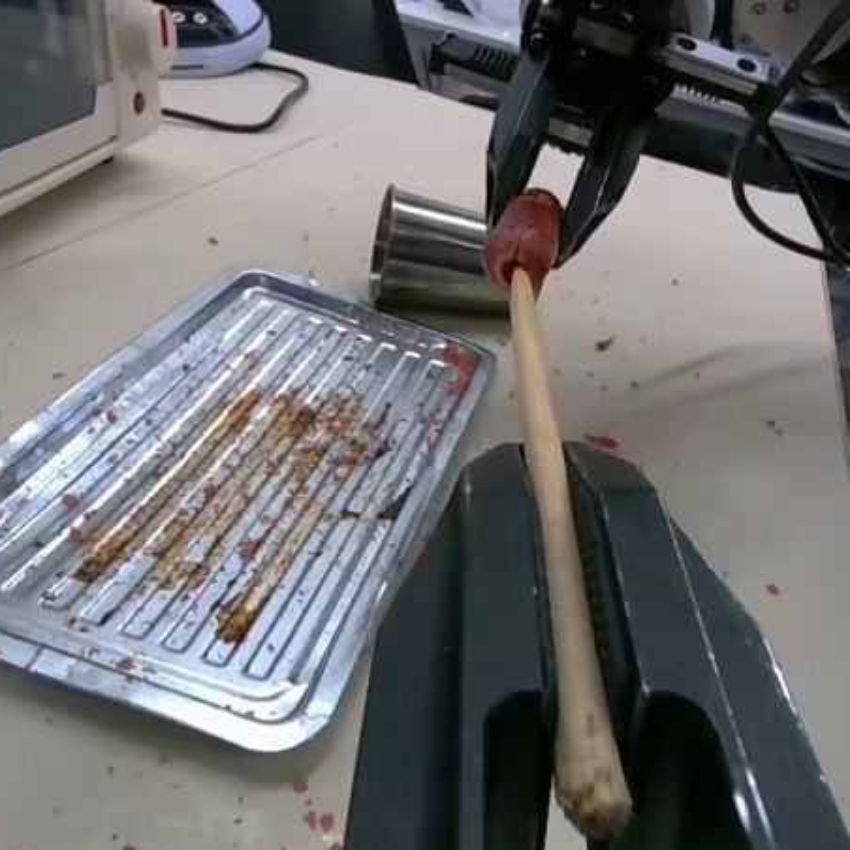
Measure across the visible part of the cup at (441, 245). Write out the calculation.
Real size ≈ 5.2 cm
Edge pixels: (437, 307), (444, 204)
Size in the image = √((444 - 437)² + (307 - 204)²) = 103 px
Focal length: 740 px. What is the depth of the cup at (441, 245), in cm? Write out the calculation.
Depth = focal length · real size / size in the image = 740 · 5.2 / 103 = 37.4 cm
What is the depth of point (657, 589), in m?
0.067
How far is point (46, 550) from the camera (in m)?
0.220
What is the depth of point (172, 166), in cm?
48.5
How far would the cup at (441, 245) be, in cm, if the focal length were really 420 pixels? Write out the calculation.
Depth = focal length · real size / size in the image = 420 · 5.2 / 103 = 21.2 cm
